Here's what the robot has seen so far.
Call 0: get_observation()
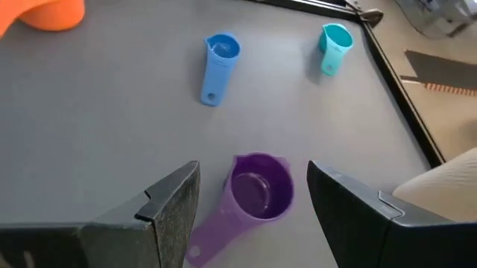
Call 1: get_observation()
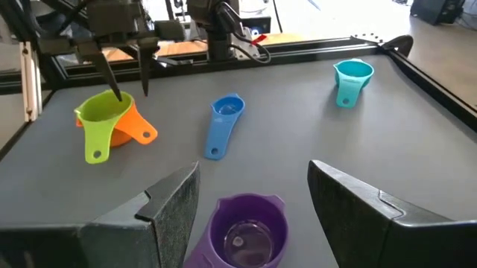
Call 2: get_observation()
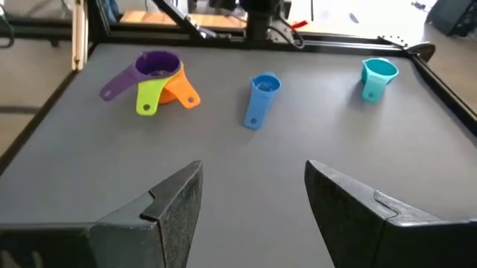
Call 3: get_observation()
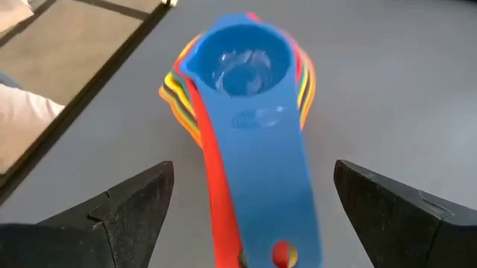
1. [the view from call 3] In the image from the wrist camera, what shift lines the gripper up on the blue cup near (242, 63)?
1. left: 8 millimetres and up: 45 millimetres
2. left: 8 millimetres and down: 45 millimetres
1. left: 8 millimetres and up: 45 millimetres
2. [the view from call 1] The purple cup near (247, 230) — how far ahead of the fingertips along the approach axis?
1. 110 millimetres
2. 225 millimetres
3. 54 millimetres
1. 110 millimetres
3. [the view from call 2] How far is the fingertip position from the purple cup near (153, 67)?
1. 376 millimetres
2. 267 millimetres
1. 376 millimetres
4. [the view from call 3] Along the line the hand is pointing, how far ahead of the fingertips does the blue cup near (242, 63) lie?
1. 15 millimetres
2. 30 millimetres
2. 30 millimetres
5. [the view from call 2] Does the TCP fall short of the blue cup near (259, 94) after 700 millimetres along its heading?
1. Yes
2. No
2. No
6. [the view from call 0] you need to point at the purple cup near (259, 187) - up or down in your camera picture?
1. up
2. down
2. down
